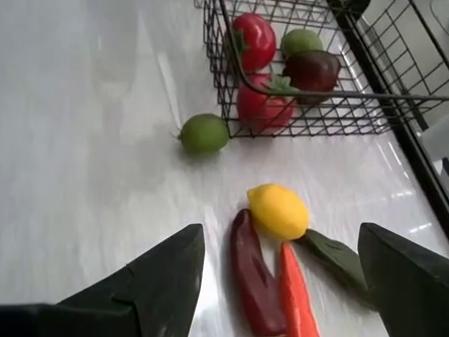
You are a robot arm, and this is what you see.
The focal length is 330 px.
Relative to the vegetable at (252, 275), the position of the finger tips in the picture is higher.
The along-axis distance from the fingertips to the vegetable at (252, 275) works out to 16.0 centimeters.
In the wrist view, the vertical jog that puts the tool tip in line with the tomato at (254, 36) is 8.4 centimeters up.
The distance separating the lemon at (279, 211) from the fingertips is 22.2 centimeters.
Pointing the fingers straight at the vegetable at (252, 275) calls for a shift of 1.0 centimeters left and 13.2 centimeters down.
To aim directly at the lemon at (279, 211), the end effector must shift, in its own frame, down.
